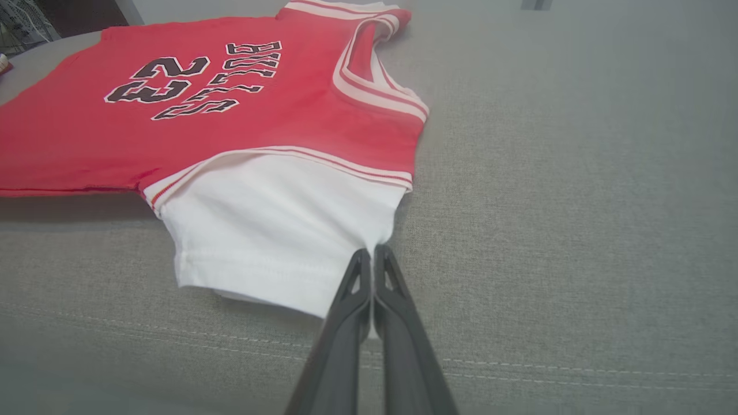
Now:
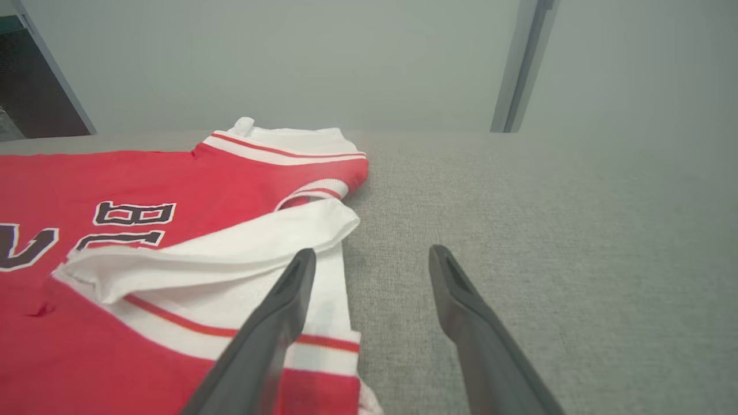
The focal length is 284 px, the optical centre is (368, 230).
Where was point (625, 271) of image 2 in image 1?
[584, 72]
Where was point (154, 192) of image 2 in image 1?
[260, 37]
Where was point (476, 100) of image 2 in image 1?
out of view
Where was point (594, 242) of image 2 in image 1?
[568, 59]
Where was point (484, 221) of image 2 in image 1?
[493, 47]
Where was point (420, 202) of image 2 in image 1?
[449, 38]
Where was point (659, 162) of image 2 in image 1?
[647, 24]
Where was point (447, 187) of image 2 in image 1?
[469, 31]
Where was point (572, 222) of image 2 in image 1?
[557, 49]
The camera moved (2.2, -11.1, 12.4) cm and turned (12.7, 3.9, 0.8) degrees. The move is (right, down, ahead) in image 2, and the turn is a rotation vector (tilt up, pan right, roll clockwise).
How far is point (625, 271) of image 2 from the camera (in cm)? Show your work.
Match in image 1: (584, 72)
Lens distortion: too large to triangulate
Depth by eye ~ 16.5 cm
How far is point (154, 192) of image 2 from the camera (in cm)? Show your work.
Match in image 1: (260, 37)
Lens distortion: small
With the camera's turn undone = (260, 37) rotated by (-12.7, -3.9, -0.8) degrees = (249, 116)
Shift in x = 249 - 154 = 95 px
Pixels from centre = 249 - 368 = -119 px
Depth = (focal length * move right - pixels from centre * move ahead) / shift = (284 * 2.2 - (-119) * 12.4) / 95 = (624.8 - (-1475.6)) / 95 = 2100.4 / 95 = 22.1 cm
